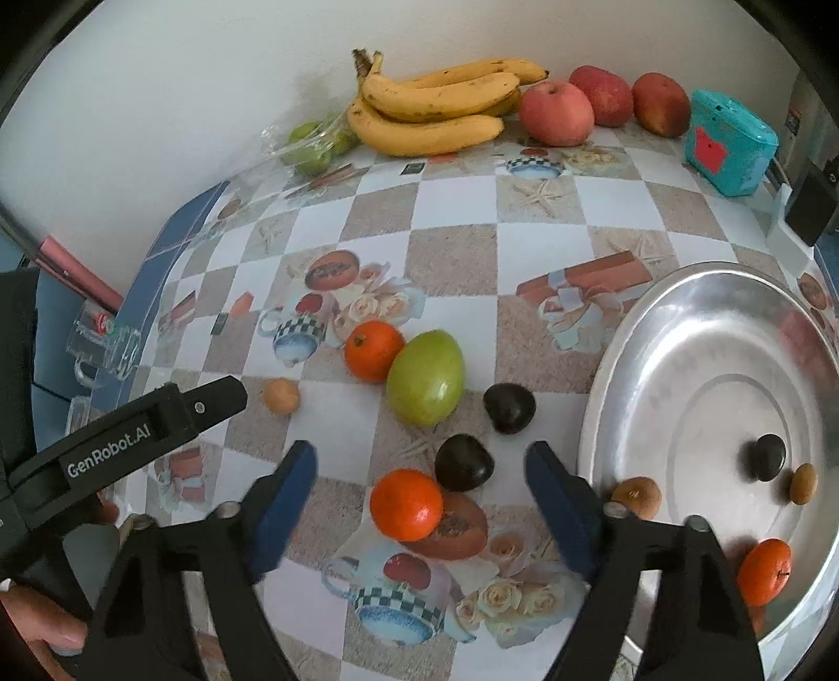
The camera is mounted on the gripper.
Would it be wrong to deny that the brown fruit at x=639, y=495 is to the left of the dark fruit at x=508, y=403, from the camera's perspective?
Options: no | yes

no

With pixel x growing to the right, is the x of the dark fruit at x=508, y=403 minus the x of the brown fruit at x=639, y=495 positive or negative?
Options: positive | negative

negative

